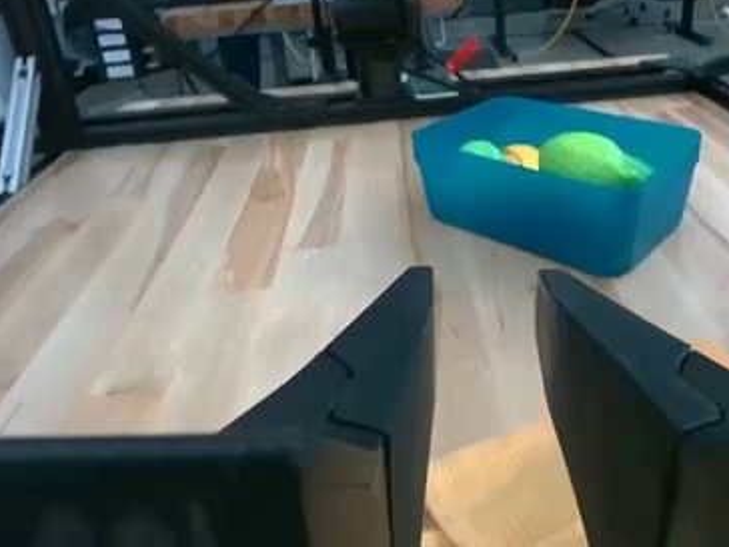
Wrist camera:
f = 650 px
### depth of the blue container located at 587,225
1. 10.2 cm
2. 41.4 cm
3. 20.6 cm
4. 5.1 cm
2

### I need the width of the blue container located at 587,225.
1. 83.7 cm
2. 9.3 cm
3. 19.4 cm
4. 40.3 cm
3

